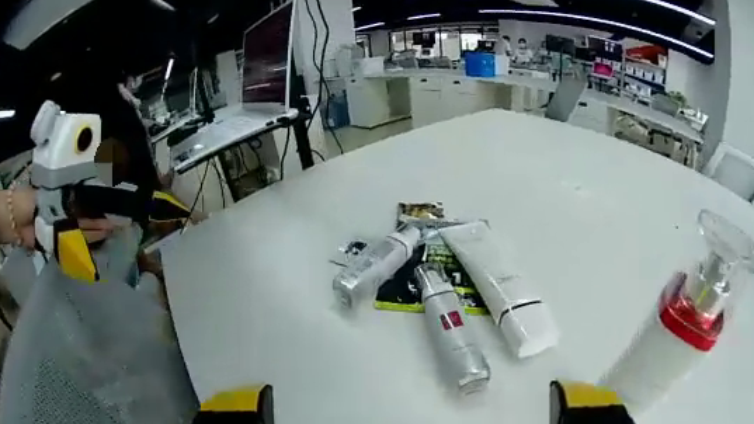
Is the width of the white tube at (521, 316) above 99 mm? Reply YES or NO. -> NO
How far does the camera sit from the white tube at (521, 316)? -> 0.220 m
